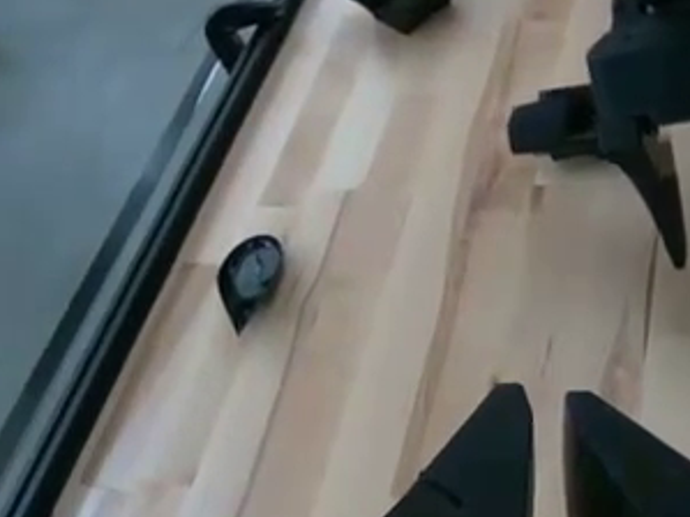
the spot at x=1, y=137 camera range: 264.0 cm
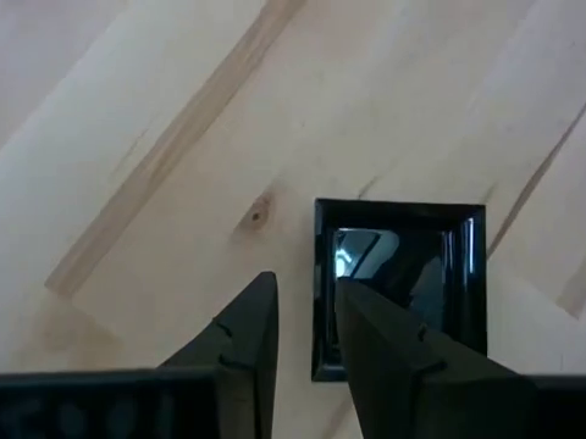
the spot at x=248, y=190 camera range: 15.0 cm
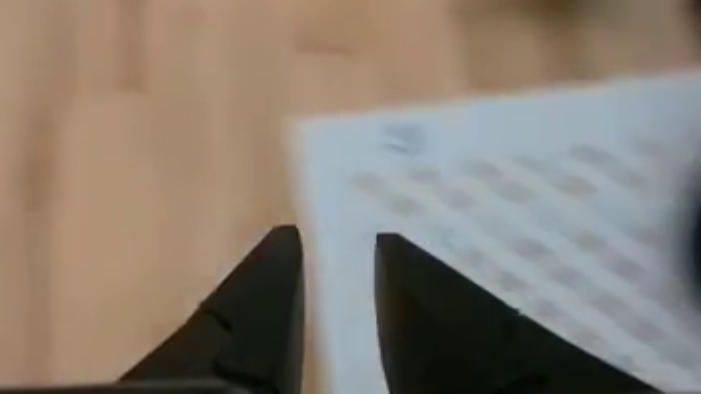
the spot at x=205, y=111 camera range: 34.7 cm
